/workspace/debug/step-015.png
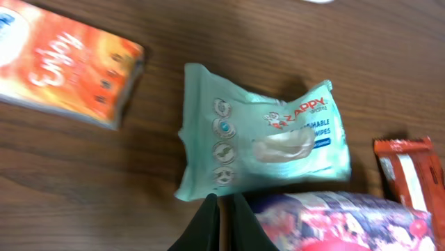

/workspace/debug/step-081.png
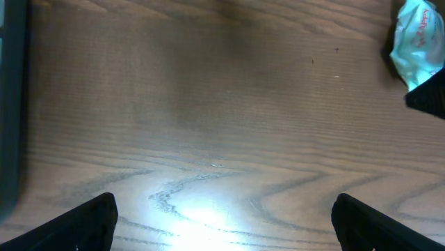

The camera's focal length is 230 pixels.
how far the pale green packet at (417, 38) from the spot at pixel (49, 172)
About 18.6 inches
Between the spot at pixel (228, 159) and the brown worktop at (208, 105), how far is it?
About 2.8 inches
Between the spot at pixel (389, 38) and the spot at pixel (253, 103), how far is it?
About 8.4 inches
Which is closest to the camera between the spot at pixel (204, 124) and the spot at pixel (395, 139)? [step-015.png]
The spot at pixel (204, 124)
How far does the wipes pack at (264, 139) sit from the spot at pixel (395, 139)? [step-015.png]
About 6.3 inches
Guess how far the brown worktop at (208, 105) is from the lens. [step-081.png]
About 10.9 inches
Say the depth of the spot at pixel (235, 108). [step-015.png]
About 5.4 inches
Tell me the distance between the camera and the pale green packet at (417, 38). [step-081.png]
About 11.1 inches
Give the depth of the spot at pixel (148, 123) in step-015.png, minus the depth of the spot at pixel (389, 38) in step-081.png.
-6.2 inches
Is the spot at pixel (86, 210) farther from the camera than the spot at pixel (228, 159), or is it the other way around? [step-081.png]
The spot at pixel (228, 159)
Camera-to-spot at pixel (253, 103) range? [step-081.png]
About 11.2 inches
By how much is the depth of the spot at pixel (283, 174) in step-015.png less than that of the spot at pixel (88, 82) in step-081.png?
4.8 inches
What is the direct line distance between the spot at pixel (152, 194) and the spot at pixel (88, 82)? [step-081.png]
About 5.9 inches
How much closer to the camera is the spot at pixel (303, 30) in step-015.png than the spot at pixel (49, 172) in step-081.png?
1.9 inches
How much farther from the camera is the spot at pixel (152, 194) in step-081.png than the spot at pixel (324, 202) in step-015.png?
5.8 inches
